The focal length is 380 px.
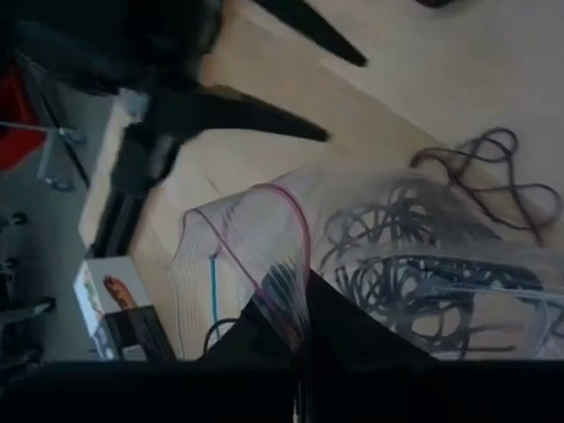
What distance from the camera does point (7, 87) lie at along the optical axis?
8.366ft

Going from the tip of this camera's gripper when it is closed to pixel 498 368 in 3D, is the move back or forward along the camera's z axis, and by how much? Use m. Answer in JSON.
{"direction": "back", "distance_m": 0.073}

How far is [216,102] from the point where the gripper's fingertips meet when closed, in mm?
111

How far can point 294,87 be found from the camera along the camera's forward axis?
0.353 metres

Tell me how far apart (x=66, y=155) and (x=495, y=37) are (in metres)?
3.139

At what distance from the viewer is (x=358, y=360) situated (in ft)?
0.195

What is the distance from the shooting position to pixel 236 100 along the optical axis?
18.7 centimetres

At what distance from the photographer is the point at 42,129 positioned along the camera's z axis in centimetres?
244.1

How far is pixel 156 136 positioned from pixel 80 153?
2.805 meters

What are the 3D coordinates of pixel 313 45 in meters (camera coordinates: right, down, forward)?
(0.027, -0.147, 0.338)

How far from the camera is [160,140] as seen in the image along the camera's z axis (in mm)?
190

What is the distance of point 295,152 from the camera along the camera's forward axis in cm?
35.2

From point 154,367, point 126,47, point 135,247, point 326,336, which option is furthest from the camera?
point 135,247

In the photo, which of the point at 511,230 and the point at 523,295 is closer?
the point at 523,295

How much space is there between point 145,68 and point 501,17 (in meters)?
0.216

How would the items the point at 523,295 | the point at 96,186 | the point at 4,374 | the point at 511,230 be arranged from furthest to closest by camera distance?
the point at 4,374, the point at 96,186, the point at 511,230, the point at 523,295

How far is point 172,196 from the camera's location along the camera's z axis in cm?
49.5

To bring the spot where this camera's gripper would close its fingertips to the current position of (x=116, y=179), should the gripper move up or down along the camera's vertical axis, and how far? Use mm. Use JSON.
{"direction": "up", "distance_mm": 37}

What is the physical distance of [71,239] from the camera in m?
2.732

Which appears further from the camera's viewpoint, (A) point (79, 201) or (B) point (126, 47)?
(A) point (79, 201)

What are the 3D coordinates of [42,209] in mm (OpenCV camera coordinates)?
(-2078, -16, 3176)

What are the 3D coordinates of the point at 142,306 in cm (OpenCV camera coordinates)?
(-19.3, 13.1, 51.5)

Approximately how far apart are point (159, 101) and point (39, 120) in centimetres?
283.4

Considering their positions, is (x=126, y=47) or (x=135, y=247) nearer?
(x=126, y=47)

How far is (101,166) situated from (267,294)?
2.136 ft

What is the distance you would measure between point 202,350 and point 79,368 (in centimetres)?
45.0

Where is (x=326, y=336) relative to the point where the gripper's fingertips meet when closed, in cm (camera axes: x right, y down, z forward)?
(0.4, 0.3, -4.0)
